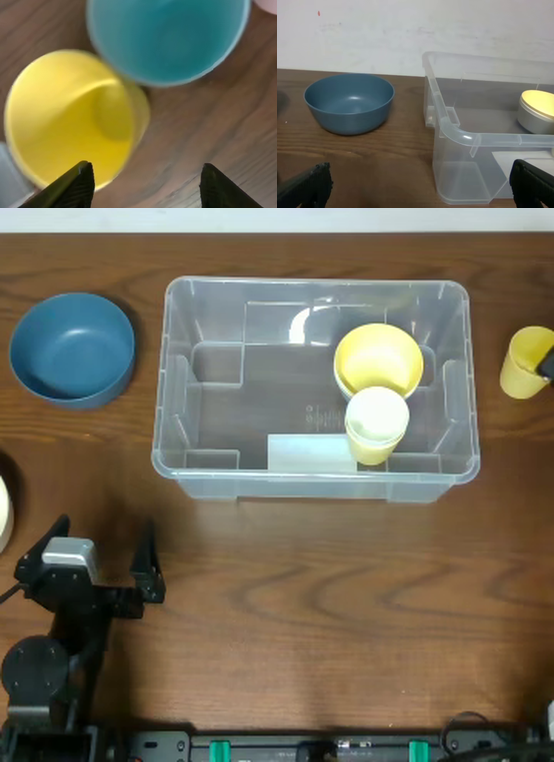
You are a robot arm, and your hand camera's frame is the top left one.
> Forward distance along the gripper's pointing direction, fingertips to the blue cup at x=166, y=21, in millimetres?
122 millimetres.
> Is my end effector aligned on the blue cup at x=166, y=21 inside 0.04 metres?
no
